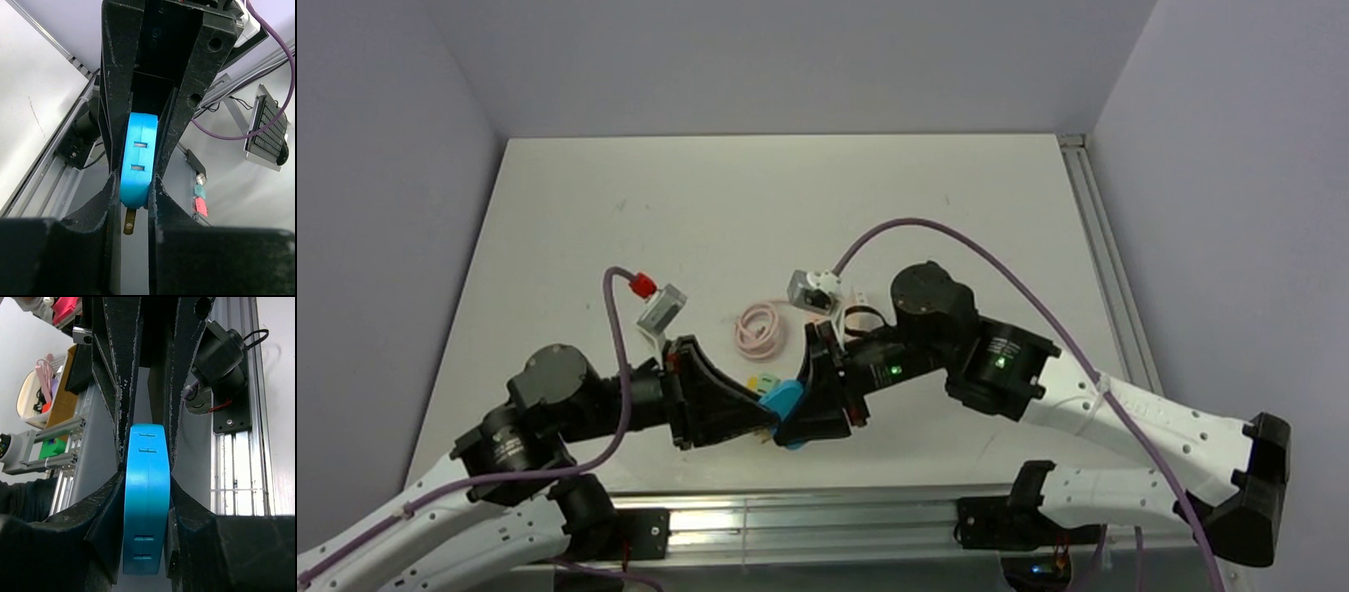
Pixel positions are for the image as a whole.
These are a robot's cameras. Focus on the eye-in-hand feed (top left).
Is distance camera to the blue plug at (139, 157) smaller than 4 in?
No.

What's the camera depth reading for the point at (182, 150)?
The depth of the point at (182, 150) is 38.7 in.

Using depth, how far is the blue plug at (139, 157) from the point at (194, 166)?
The actual distance between the blue plug at (139, 157) and the point at (194, 166) is close to 34.1 in.

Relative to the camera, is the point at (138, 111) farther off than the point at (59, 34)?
No.

